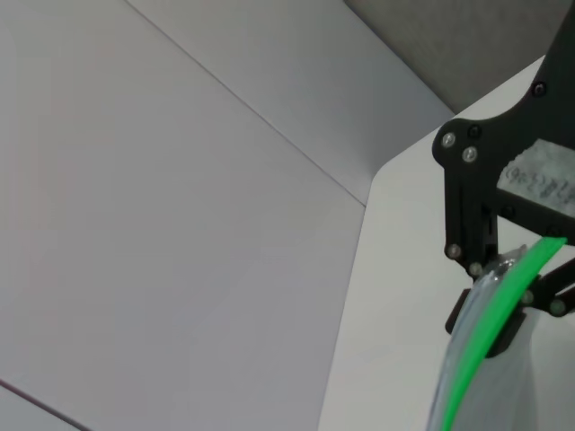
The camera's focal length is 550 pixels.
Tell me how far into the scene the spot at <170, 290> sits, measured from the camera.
Around 17.5 inches
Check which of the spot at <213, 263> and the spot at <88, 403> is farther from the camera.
The spot at <213, 263>
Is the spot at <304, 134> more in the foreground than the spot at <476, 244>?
No
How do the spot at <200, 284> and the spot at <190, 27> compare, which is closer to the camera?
The spot at <200, 284>
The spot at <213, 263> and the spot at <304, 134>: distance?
Around 8.2 inches
